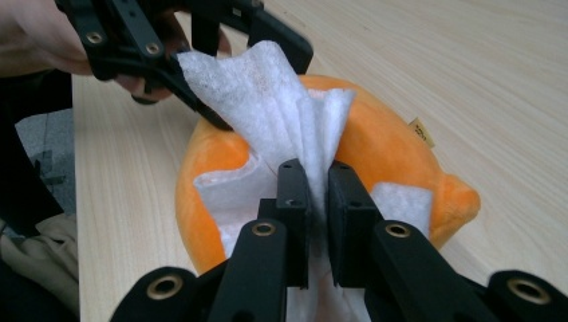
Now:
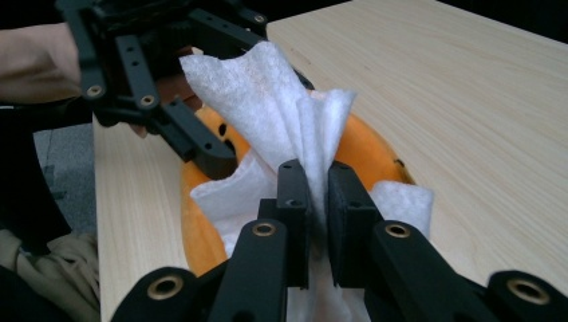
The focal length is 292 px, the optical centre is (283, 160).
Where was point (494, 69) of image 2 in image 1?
[507, 23]
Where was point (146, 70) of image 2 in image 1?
moved
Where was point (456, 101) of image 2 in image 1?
[464, 59]
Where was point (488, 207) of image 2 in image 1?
[500, 170]
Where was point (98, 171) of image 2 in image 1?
[78, 145]
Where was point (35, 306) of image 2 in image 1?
[16, 288]
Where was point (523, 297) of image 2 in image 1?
on the gripper
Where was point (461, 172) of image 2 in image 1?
[470, 134]
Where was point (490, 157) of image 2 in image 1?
[503, 117]
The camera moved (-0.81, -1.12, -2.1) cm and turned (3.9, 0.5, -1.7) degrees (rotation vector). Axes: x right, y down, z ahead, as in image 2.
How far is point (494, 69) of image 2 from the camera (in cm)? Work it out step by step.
In image 1: (507, 23)
Lens distortion: small
Corrected for the turn = (507, 23) rotated by (-3.9, -0.5, 1.7) degrees = (500, 54)
Parallax in y = 54 - 69 = -15 px
Pixels from centre = 54 - 160 = -106 px
Depth = (focal length * move down - pixels from centre * move ahead) / parallax = (292 * (-1.12) - (-106) * (-2.1)) / (-15) = (-327.04 - 222.6) / (-15) = -549.64 / (-15) = 36.6 cm
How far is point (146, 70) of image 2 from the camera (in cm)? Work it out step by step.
In image 1: it moved, so can't triangulate
Depth ~ 13.8 cm
